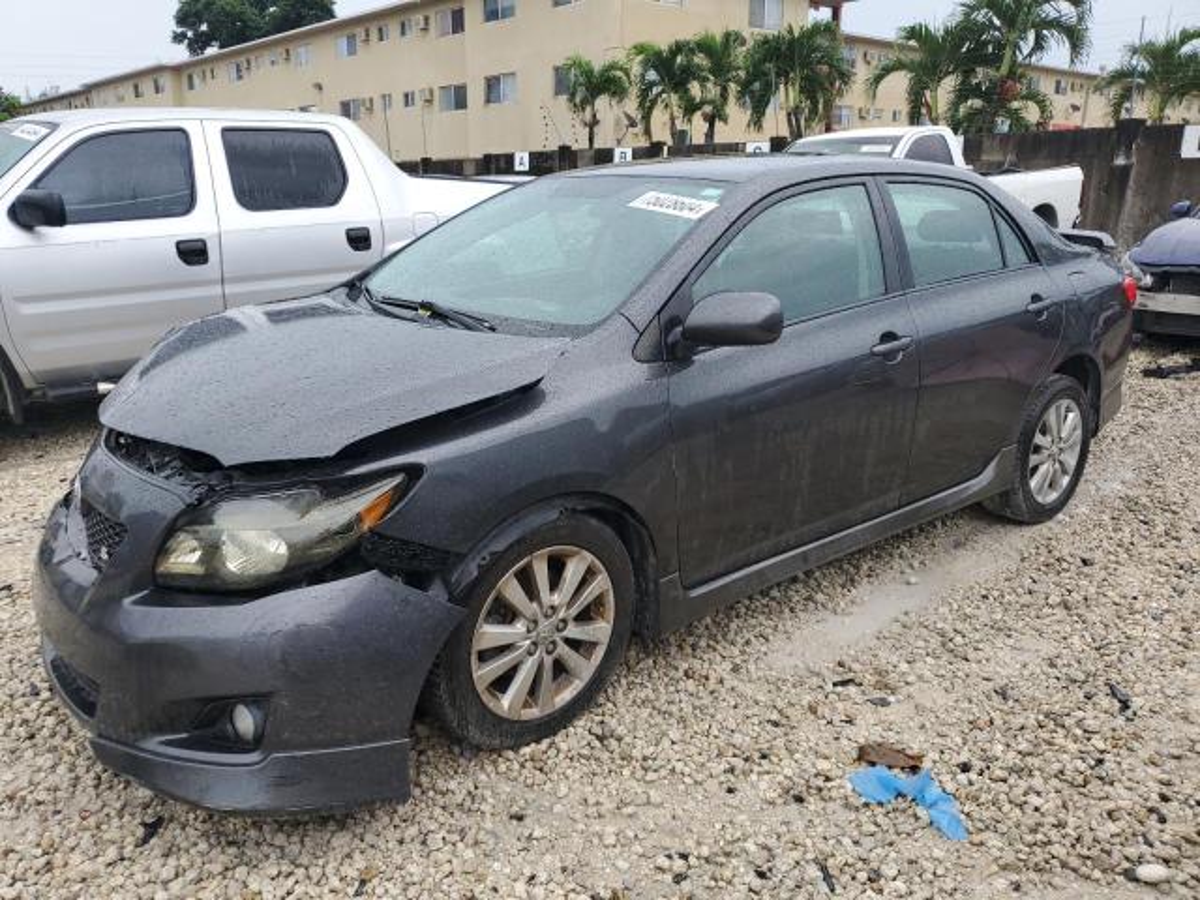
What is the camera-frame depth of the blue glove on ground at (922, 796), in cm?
277.0
